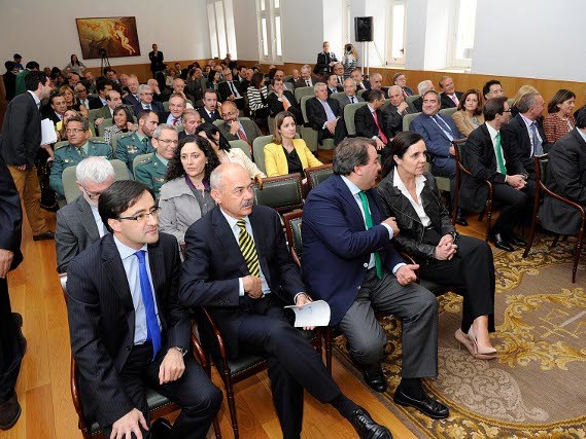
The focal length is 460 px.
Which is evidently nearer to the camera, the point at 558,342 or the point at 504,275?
the point at 558,342

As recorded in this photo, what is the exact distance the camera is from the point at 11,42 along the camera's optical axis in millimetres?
16362

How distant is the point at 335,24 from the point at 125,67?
403 inches

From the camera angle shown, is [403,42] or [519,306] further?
[403,42]

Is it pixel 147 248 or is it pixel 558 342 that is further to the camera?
pixel 558 342

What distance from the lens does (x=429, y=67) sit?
380 inches

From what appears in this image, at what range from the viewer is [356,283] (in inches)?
102

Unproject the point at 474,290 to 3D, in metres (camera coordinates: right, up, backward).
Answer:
(1.11, -0.43, -2.79)

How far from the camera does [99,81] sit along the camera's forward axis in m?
9.70

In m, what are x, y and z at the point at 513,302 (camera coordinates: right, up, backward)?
(1.70, -0.64, -3.51)

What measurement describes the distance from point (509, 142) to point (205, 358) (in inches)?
149

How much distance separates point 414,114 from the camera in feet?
18.2

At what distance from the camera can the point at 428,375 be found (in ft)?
8.05

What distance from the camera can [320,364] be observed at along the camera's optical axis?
2.18 m

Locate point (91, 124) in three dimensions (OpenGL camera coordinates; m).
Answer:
(-2.90, 1.36, -6.71)

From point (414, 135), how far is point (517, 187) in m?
1.95

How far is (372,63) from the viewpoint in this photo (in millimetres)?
11316

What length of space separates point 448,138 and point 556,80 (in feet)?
11.0

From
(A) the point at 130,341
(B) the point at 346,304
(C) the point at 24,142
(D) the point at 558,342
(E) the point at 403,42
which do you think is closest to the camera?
(A) the point at 130,341

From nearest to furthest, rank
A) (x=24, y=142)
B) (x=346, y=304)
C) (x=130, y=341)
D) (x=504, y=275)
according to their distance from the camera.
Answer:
1. (x=130, y=341)
2. (x=346, y=304)
3. (x=504, y=275)
4. (x=24, y=142)

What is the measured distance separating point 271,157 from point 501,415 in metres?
2.92

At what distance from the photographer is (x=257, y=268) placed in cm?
246

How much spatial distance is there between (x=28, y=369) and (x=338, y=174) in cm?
239
